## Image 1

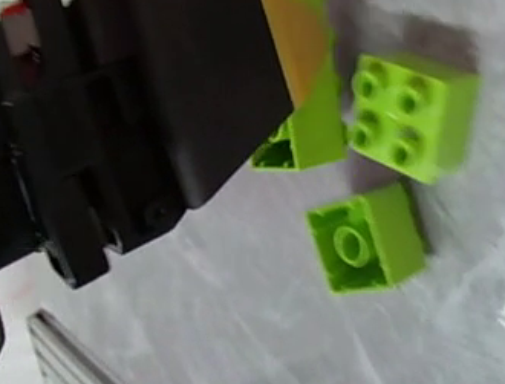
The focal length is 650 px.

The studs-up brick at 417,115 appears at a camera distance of 7.1 inches.
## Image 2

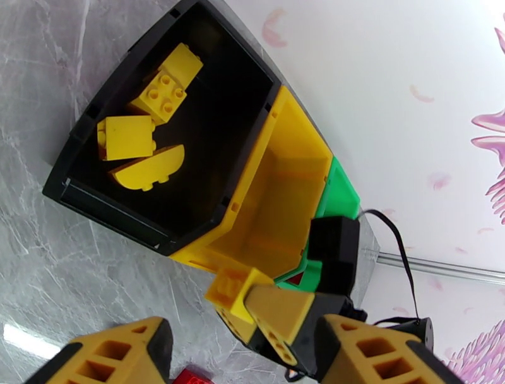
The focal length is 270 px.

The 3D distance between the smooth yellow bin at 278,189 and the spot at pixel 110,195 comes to 7.8 inches.
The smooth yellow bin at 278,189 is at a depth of 12.9 inches.
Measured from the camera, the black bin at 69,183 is 5.6 inches away.
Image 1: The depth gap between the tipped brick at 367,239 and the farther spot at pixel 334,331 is 2.2 inches.
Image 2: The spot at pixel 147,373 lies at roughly 2.5 inches from the camera.
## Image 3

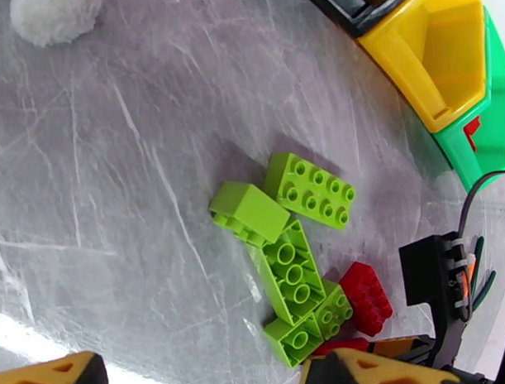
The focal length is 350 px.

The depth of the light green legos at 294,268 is 8.5 inches.
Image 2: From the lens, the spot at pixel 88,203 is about 6.2 inches away.
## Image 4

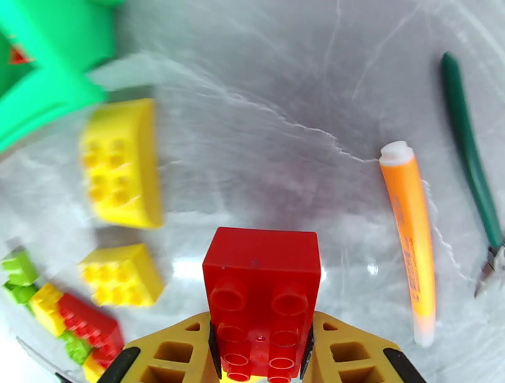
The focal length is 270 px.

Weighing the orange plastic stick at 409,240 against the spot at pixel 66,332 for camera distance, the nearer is the orange plastic stick at 409,240.
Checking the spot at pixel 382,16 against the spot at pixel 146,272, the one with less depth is the spot at pixel 382,16.
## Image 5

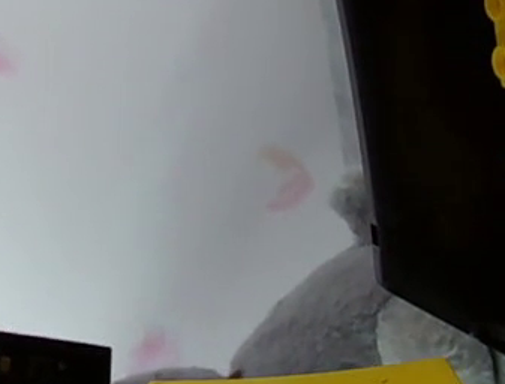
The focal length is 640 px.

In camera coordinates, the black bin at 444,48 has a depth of 7.4 inches.
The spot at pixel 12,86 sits 18.8 inches from the camera.
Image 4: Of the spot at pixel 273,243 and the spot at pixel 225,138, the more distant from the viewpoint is the spot at pixel 225,138.
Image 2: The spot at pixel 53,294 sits 6.6 inches from the camera.
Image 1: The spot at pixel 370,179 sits 9.0 inches from the camera.
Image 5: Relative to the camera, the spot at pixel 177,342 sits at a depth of 21.7 inches.
